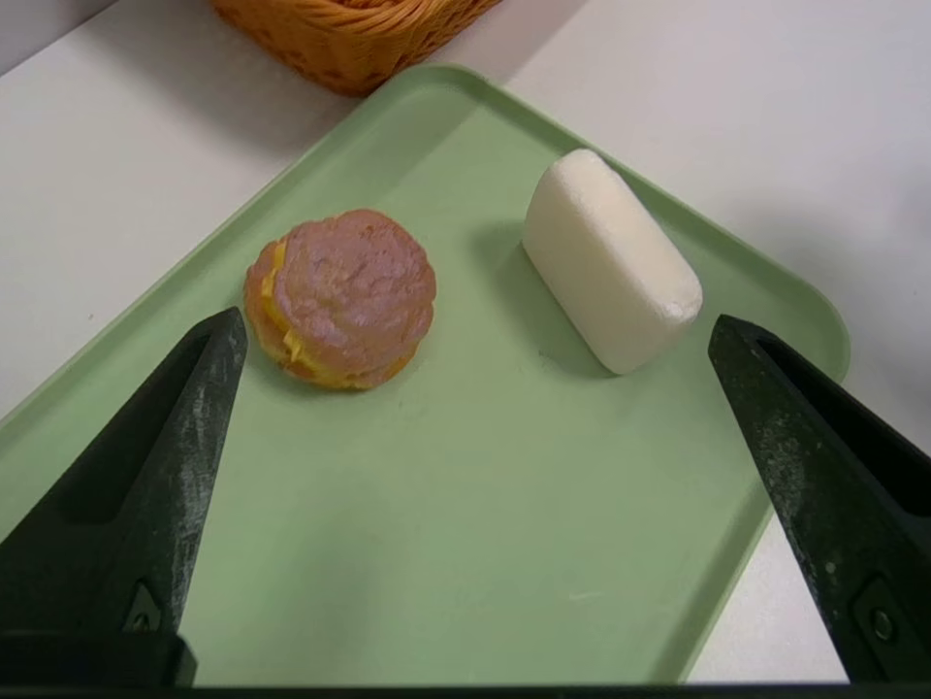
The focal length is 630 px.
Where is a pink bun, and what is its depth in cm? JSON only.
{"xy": [340, 296], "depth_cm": 22.9}
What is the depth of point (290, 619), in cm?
23.7
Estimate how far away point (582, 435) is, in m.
0.28
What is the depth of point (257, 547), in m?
0.25
